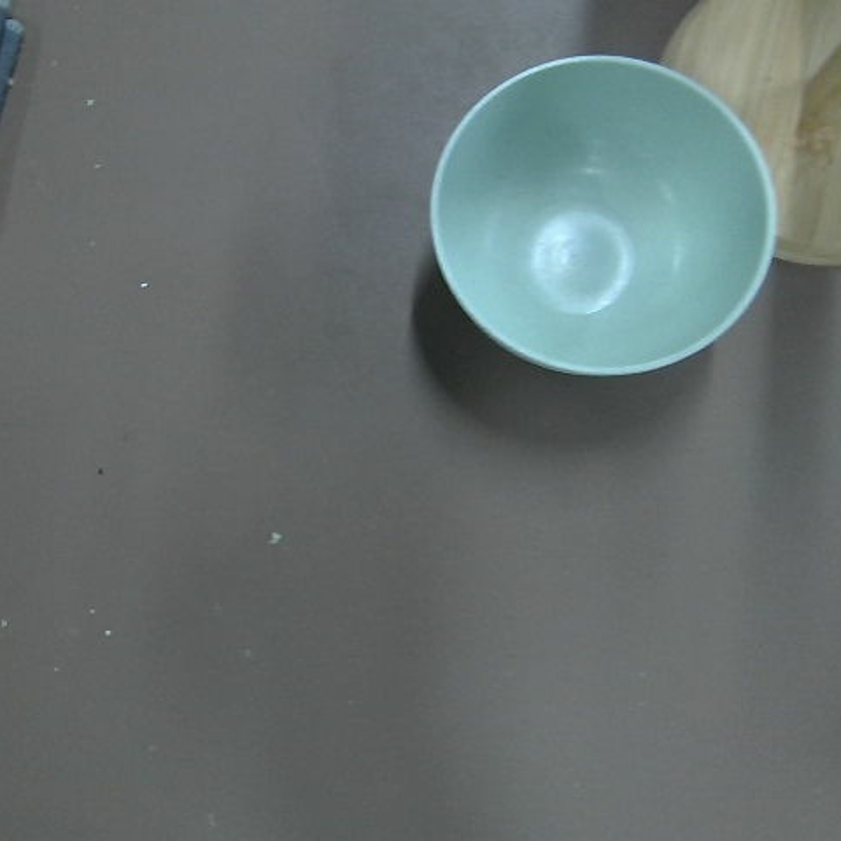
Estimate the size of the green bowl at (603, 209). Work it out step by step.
Physical size ≈ 13.4 cm
Edge pixels: (431, 215), (775, 215)
Size in the image = 775 - 431 = 344 px
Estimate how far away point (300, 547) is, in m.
0.370
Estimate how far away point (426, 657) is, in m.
0.358
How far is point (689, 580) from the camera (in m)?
0.353
